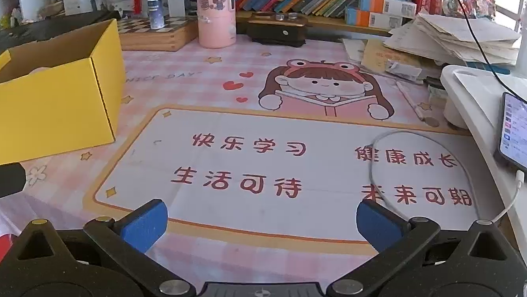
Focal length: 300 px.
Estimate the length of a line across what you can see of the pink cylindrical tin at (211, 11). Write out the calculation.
True span: about 8.4 cm
Opposite edges: (196, 12), (235, 10)
Span in pixels = sqrt((235 - 196)^2 + (12 - 10)^2) = 39 px
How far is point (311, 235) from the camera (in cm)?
24.6
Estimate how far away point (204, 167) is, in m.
0.318
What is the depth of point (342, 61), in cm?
57.1
